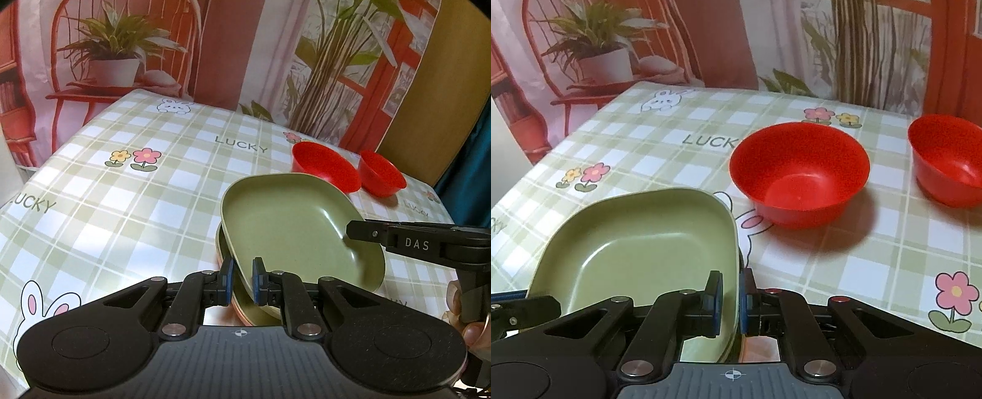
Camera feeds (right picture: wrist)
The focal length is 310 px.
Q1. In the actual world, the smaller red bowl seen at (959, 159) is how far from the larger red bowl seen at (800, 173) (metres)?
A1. About 0.190 m.

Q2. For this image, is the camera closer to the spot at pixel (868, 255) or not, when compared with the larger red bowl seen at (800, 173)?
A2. Yes.

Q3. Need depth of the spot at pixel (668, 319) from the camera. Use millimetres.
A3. About 77 mm.

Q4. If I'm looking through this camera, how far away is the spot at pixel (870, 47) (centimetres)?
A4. About 39.3 cm.

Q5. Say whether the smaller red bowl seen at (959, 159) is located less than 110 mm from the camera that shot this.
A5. No.

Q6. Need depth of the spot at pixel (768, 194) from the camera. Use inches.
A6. About 11.9 in.

